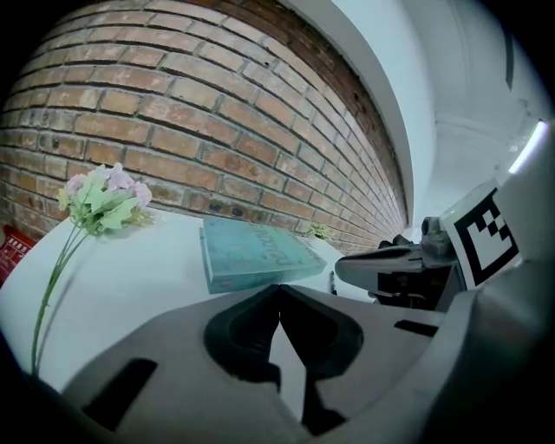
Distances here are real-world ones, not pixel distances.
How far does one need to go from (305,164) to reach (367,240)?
973 millimetres

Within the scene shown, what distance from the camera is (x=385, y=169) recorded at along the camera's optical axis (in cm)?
68.3

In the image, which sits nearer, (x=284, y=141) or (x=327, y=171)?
(x=284, y=141)

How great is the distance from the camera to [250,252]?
206mm

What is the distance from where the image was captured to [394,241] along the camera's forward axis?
3.261 ft

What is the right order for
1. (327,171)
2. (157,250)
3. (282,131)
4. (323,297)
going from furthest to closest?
(327,171) → (282,131) → (157,250) → (323,297)

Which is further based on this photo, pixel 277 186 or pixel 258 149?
pixel 277 186

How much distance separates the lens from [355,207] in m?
0.655

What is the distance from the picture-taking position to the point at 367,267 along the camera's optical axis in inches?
4.45

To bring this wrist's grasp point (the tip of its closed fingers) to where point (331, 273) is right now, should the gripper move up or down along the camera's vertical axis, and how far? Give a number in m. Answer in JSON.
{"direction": "down", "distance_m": 0.084}

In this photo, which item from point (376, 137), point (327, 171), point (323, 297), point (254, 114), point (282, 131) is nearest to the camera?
point (323, 297)

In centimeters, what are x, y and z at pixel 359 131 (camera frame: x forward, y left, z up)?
(44.3, -35.3, 38.8)

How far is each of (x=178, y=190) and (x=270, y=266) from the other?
27.0 cm

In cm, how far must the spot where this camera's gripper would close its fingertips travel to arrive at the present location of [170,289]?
13.5

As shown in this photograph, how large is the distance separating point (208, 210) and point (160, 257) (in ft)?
0.606

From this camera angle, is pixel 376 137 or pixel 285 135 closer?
pixel 285 135

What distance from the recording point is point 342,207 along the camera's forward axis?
1.950 feet

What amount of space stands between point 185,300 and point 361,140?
0.744 metres

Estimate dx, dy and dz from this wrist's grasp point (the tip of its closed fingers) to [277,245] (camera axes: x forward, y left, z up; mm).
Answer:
(160, 9, 1)

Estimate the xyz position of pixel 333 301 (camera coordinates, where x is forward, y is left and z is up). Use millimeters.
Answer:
(68, -34, -49)

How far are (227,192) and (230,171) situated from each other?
0.055m

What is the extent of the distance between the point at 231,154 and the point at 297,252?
0.899 ft

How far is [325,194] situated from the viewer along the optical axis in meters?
0.496

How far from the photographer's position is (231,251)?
18.5cm

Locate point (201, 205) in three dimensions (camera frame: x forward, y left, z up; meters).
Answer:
(0.299, 0.190, 0.040)

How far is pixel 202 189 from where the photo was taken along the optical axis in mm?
286

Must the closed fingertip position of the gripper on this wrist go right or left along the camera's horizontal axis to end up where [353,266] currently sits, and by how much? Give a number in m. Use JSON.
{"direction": "right", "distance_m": 0.076}
